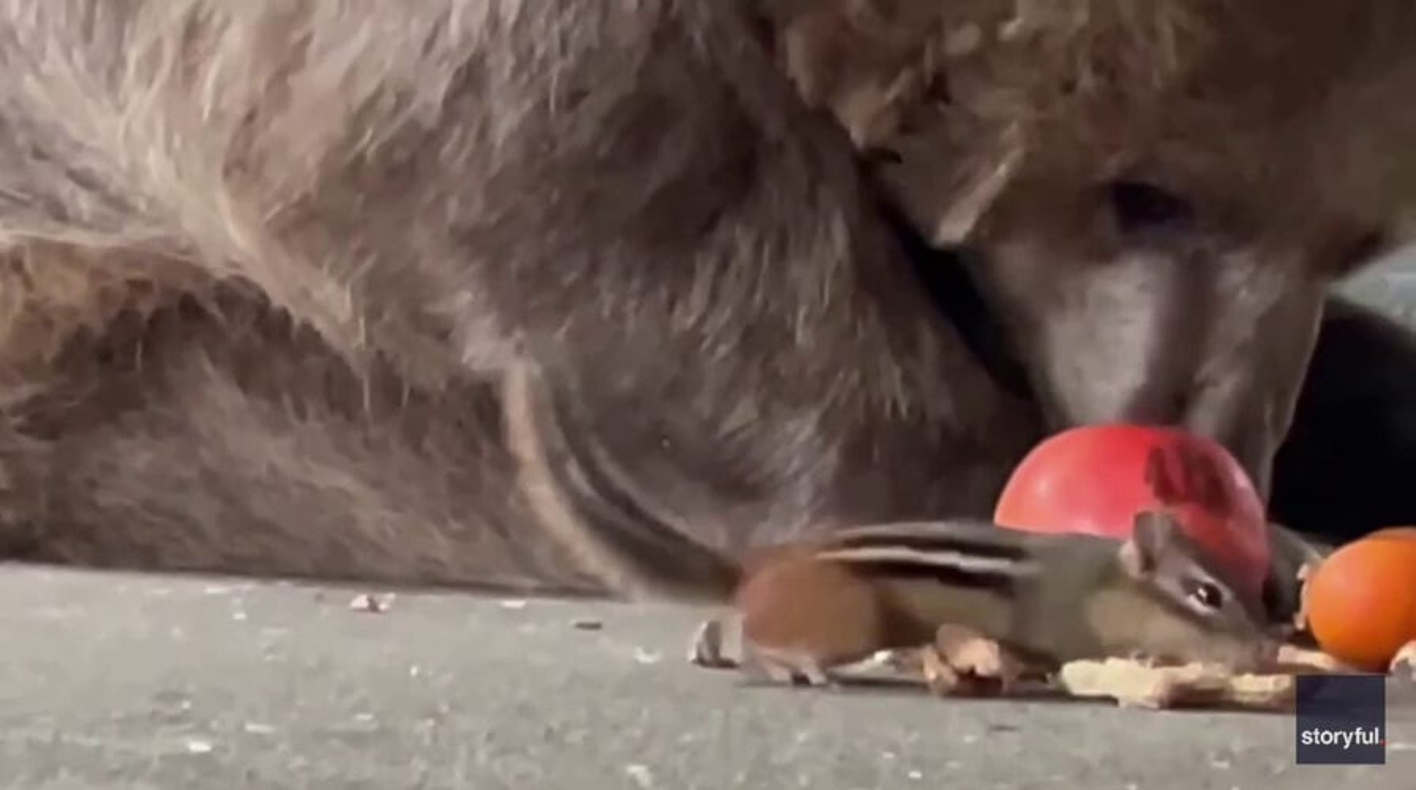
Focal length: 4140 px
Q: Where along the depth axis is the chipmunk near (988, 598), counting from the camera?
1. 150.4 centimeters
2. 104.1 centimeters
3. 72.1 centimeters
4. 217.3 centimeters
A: 2
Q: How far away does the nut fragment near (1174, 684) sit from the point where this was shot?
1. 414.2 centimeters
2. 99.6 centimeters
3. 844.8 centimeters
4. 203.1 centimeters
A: 2
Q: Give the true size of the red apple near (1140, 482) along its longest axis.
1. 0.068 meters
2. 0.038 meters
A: 1
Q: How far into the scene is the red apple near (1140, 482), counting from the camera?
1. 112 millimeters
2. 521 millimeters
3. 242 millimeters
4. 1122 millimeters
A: 4
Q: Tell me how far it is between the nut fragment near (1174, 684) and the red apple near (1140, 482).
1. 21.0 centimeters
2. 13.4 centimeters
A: 2
